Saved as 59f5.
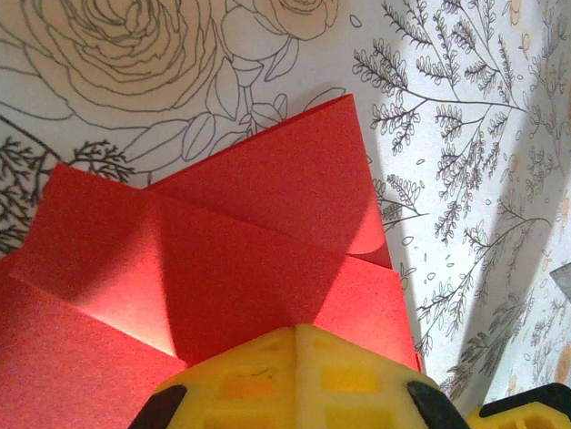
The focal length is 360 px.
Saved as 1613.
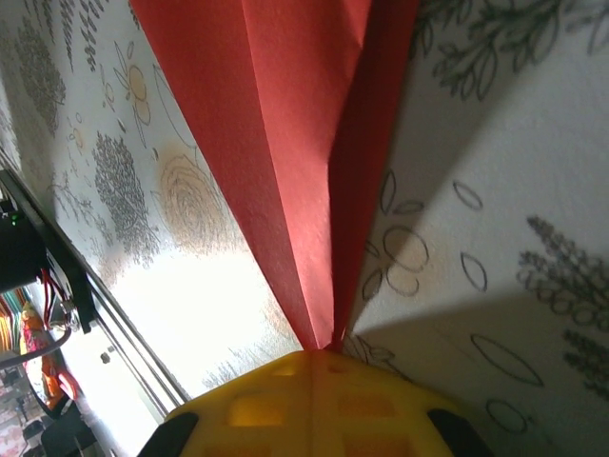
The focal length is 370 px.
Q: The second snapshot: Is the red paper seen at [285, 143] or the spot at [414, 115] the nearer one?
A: spot at [414, 115]
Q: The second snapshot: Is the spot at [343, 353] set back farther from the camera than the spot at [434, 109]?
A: yes
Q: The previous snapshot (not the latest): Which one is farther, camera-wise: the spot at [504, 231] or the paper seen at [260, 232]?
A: spot at [504, 231]
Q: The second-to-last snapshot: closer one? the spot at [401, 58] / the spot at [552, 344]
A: spot at [401, 58]
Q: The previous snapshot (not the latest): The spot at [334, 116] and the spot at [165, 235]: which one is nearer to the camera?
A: spot at [165, 235]
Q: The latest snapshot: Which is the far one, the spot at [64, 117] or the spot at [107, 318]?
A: spot at [107, 318]
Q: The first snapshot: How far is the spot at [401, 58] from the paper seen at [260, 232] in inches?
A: 2.9
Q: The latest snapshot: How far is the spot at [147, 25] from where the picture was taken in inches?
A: 3.8
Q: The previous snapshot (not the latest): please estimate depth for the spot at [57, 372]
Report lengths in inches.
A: 2.4
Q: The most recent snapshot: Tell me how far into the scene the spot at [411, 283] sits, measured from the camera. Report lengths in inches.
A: 2.6
